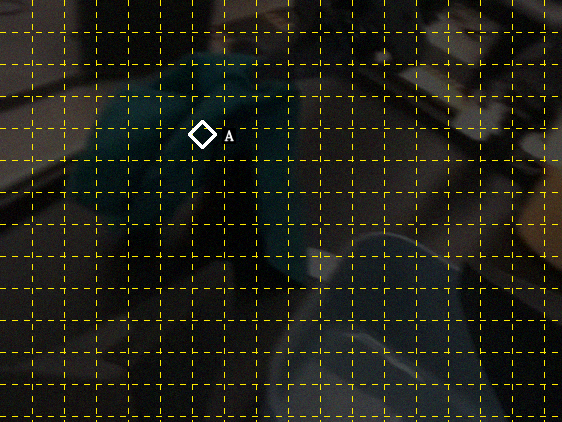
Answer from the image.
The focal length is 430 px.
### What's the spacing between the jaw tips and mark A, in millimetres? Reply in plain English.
253mm away.

